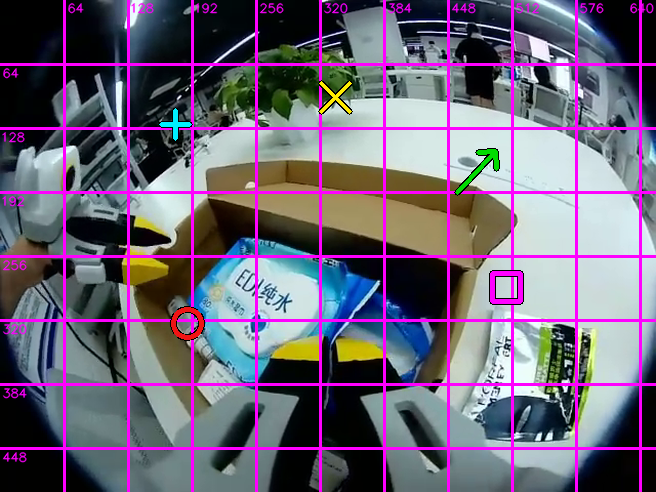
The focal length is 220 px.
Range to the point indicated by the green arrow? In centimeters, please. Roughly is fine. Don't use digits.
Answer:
thirty-three centimetres
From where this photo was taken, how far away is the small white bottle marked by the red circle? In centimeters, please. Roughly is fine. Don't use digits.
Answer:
nineteen centimetres
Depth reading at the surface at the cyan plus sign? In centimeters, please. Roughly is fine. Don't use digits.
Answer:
four hundred thirty centimetres
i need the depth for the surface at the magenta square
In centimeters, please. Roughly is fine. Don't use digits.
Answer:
sixteen centimetres
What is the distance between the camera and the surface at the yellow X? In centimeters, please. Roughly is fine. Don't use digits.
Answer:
fifty centimetres
